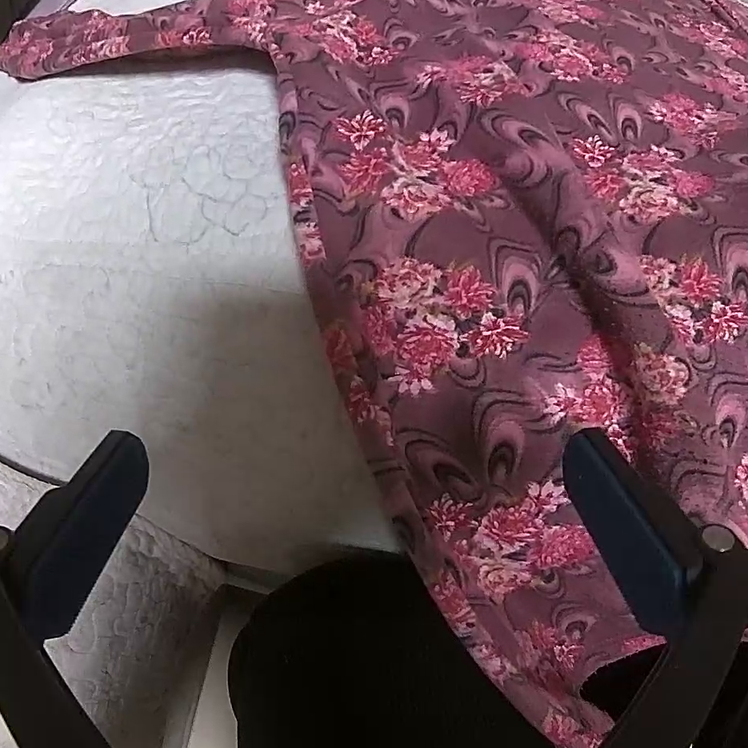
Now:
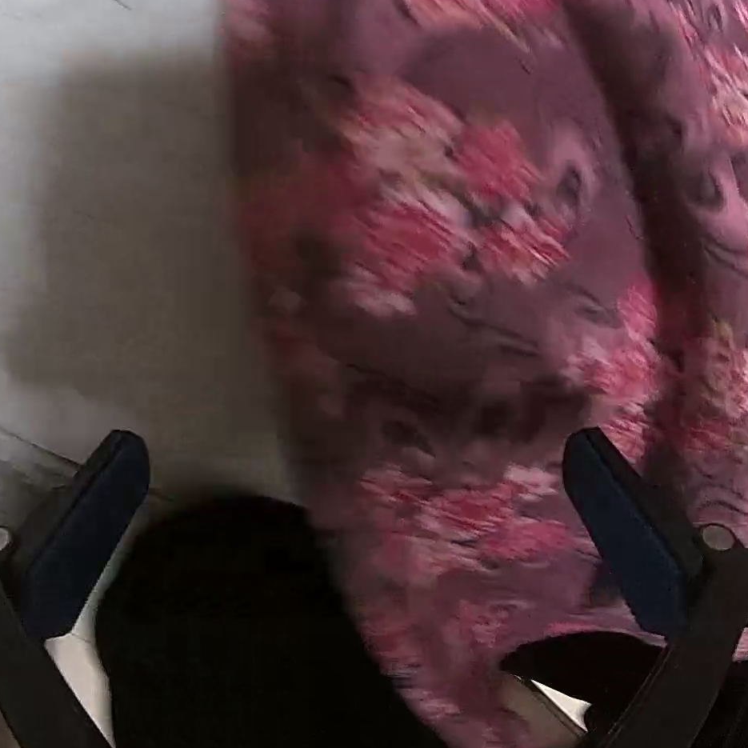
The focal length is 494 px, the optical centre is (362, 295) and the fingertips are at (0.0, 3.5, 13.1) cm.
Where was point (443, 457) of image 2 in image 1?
[479, 483]
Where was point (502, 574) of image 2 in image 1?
[558, 587]
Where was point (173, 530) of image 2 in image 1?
[297, 582]
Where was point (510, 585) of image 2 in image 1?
[569, 598]
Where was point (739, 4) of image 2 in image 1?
[654, 105]
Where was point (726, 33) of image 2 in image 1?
[641, 136]
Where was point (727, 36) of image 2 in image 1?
[643, 138]
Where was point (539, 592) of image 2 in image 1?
[594, 603]
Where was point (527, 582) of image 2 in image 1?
[579, 592]
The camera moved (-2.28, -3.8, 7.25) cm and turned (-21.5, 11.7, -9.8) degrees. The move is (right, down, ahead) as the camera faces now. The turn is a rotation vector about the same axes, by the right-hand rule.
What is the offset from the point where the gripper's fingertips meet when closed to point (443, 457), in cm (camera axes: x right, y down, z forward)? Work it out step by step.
In image 1: (479, 483)
Lens distortion: significant, but it mostly cancels in the depth
Corrected for the turn = (479, 483) rotated by (21.5, -11.7, 9.8) degrees = (356, 295)
Disparity in y = 295 - 457 = -162 px
Pixels from centre = 295 - 295 = 0 px
Depth = (focal length * move down - pixels from centre * move ahead) / disparity = (494 * (-3.8) - 0 * 7.25) / (-162) = (-1877.2 - 0) / (-162) = -1877.2 / (-162) = 11.6 cm
Right of the camera ≈ 2.0 cm
Down from the camera ≈ 4.0 cm
Offset = (right, down, depth) - fingertips = (2.0, 4.0, 11.6) - (0.0, 3.5, 13.1) = (2.0, 0.5, -1.5) cm
If I closed now, would that point be between the fingertips? yes
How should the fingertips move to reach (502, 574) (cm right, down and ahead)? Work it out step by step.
In image 1: (558, 587)
Lens distortion: too large to triangulate
Depth by eye ≈ 13.7 cm
Right of the camera ≈ 4.5 cm
Down from the camera ≈ 9.0 cm
Offset = (right, down, depth) - fingertips = (4.5, 9.0, 13.7) - (0.0, 3.5, 13.1) = (4.5, 5.5, 0.6) cm
If I closed now, would that point be between the fingertips? no
